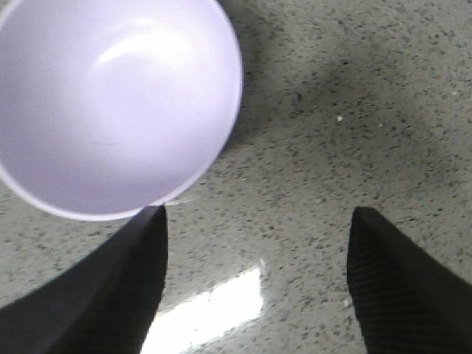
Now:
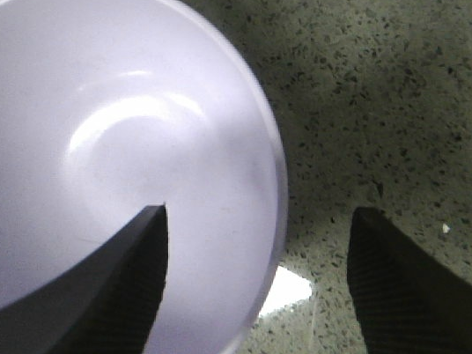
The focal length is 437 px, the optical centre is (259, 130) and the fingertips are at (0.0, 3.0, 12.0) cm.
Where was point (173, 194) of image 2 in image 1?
[162, 99]
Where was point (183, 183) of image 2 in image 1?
[170, 93]
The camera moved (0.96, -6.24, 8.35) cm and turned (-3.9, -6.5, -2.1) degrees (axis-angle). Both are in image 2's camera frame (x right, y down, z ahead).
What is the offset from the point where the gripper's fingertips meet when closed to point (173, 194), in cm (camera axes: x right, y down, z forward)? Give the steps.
In image 1: (162, 99)
Lens distortion: small
Corrected for the turn = (162, 99) rotated by (3.9, 6.5, 2.1) degrees = (214, 67)
Shift in y = 67 − 194 = -127 px
Pixels from centre = 67 − 130 = -63 px
Depth = (focal length × move down − pixels from centre × move ahead) / shift = (437 × (-6.24) − (-63) × 8.35) / (-127) = (-2726.88 − (-526.05)) / (-127) = -2200.83 / (-127) = 17.3 cm
Right of the camera = (x − centre x) × depth / focal length = (173 − 259) × 17.3 / 437 = -3.4 cm
Down from the camera = (y − centre y) × depth / focal length = (194 − 130) × 17.3 / 437 = 2.5 cm
Offset = (right, down, depth) − fingertips = (-3.4, 2.5, 17.3) − (0.0, 3.0, 12.0) = (-3.4, -0.5, 5.3) cm
Between the fingers? no
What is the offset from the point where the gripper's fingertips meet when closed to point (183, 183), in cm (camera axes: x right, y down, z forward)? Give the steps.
In image 1: (170, 93)
Lens distortion: small
Corrected for the turn = (170, 93) rotated by (3.9, 6.5, 2.1) degrees = (222, 61)
Shift in y = 61 − 183 = -122 px
Pixels from centre = 61 − 130 = -69 px
Depth = (focal length × move down − pixels from centre × move ahead) / shift = (437 × (-6.24) − (-69) × 8.35) / (-122) = (-2726.88 − (-576.15)) / (-122) = -2150.73 / (-122) = 17.6 cm
Right of the camera = (x − centre x) × depth / focal length = (183 − 259) × 17.6 / 437 = -3.1 cm
Down from the camera = (y − centre y) × depth / focal length = (183 − 130) × 17.6 / 437 = 2.1 cm
Offset = (right, down, depth) − fingertips = (-3.1, 2.1, 17.6) − (0.0, 3.0, 12.0) = (-3.1, -0.9, 5.6) cm
Between the fingers? no
